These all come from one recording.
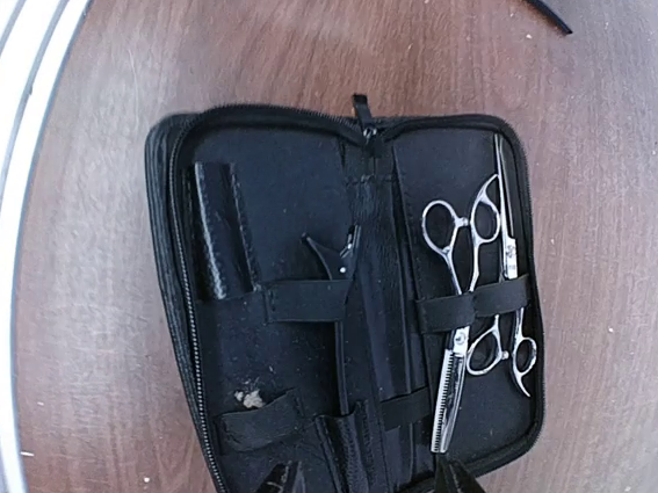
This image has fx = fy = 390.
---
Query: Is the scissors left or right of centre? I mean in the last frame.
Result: right
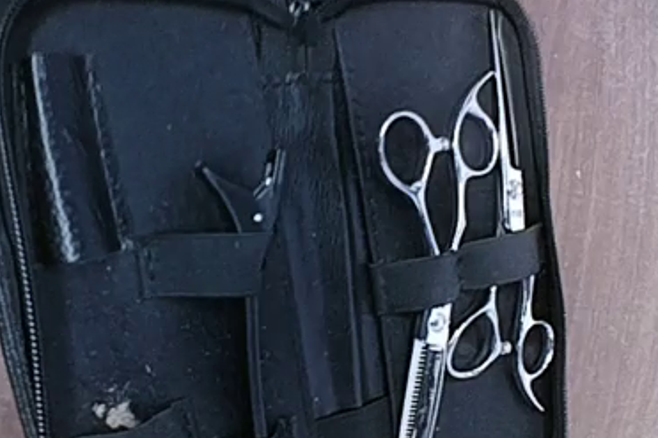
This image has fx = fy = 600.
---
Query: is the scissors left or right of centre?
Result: right
